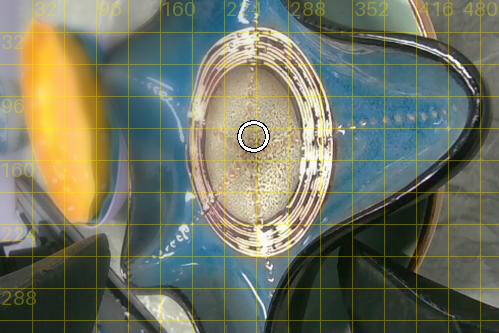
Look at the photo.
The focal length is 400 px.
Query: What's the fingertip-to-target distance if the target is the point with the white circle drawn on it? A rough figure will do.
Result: 2 inches
